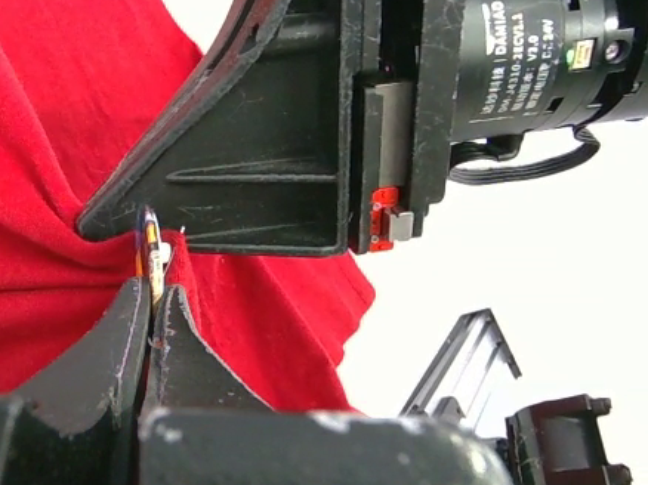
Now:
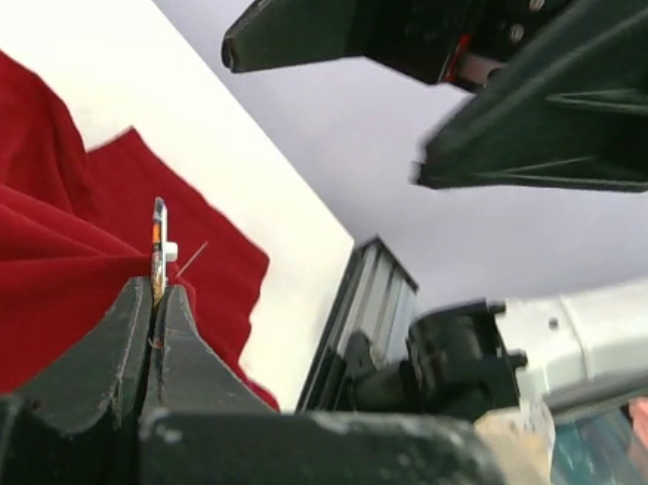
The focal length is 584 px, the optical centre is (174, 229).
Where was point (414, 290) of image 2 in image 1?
[516, 377]
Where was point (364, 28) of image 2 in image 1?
moved
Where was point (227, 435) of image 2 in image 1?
on the gripper
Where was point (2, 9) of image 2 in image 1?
out of view
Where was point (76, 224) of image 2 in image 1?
hidden
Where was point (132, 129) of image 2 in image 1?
hidden
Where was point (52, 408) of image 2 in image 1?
on the gripper
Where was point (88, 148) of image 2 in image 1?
hidden
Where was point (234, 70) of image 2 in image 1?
moved
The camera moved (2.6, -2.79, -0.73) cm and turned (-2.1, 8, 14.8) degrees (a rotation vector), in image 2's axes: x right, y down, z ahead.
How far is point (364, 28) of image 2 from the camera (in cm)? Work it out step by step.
Same point in image 1: it moved, so can't triangulate
Depth ≈ 23.6 cm
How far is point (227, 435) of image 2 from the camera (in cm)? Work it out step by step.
Same point in image 1: it moves with the camera, so can't triangulate
Depth ≈ 3.2 cm
